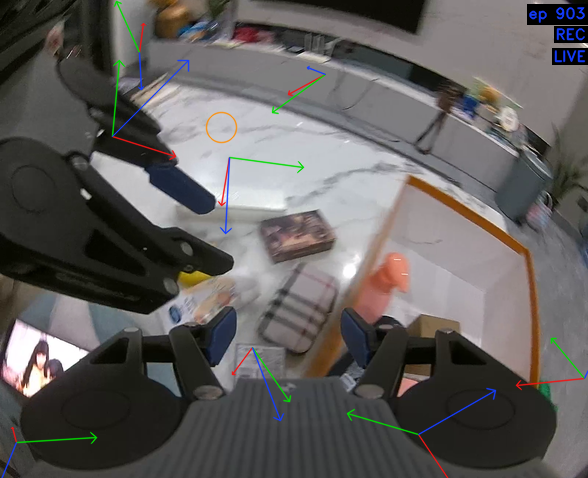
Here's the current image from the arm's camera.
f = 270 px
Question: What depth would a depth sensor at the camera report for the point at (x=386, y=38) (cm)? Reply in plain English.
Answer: From the lens, the point at (x=386, y=38) is about 132.8 cm away.

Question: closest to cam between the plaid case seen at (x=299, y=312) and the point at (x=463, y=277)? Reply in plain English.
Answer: Of the plaid case seen at (x=299, y=312) and the point at (x=463, y=277), the one in front from the camera's view is the plaid case seen at (x=299, y=312).

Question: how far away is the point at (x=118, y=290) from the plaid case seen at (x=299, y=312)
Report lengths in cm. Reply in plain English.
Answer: A straight line from the plaid case seen at (x=299, y=312) to the point at (x=118, y=290) would be 22.5 cm long.

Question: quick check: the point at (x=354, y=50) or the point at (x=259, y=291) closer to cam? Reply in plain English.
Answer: Looking at the point at (x=354, y=50) and the point at (x=259, y=291), what sits nearer the lens is the point at (x=259, y=291).

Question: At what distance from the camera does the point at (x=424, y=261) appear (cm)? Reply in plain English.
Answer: The photo places the point at (x=424, y=261) at a depth of 38.1 cm.

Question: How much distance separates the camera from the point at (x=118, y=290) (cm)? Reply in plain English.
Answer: The estimated depth of the point at (x=118, y=290) from the camera is 8.0 cm.

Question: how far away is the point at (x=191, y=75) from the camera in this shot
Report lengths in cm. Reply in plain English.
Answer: From where the picture was taken, the point at (x=191, y=75) is about 191.3 cm away.

